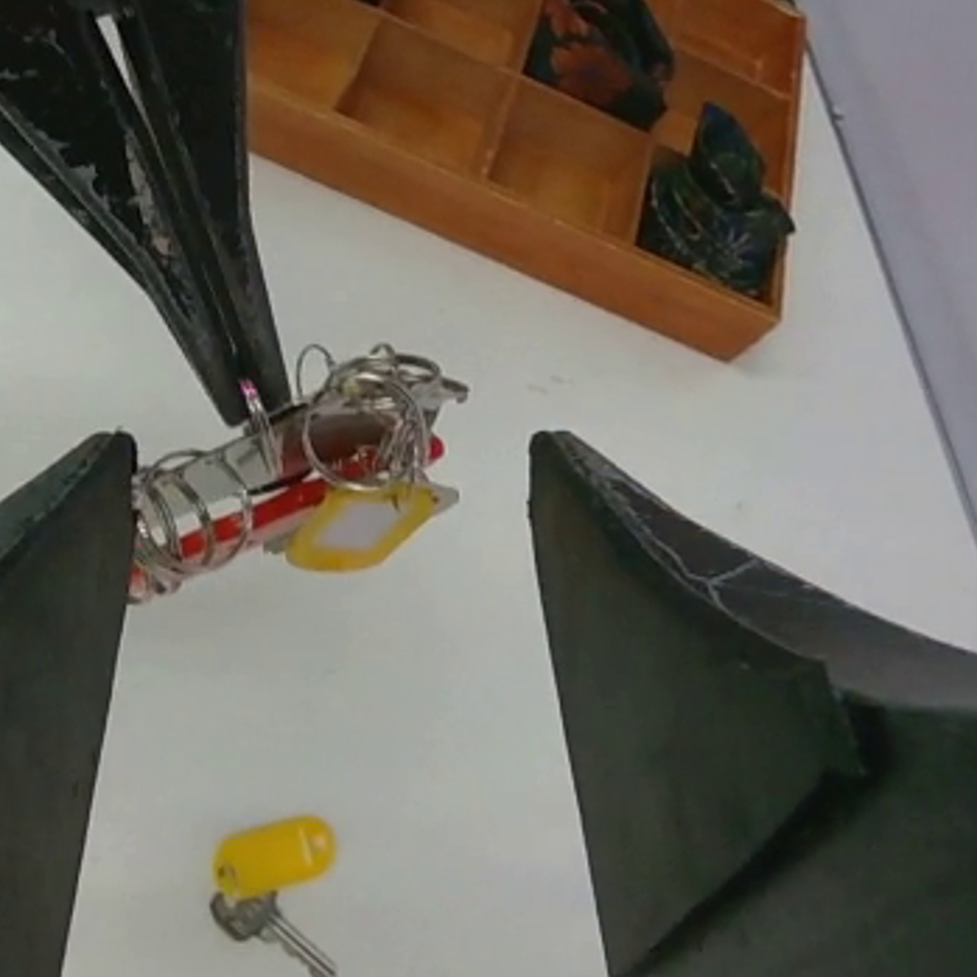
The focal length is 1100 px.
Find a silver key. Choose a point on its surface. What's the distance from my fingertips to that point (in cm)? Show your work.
Where the fingertips would meet: pixel (333, 452), depth: about 14.9 cm
Silver key: pixel (256, 914), depth: about 40.4 cm
Forward = object depth - fingertip depth = 40.4 - 14.9 = 25.5 cm
Right of the fingertips: about -3.2 cm
Down from the fingertips: about 20.1 cm
Distance = sqrt(forward^2 + right^2 + down^2) = sqrt(25.5^2 + (-3.2)^2 + 20.1^2) = 32.6 cm
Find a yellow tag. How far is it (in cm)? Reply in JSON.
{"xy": [356, 527], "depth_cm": 21.1}
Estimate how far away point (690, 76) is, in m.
0.656
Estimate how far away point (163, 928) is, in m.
0.394
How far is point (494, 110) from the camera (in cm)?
61.2
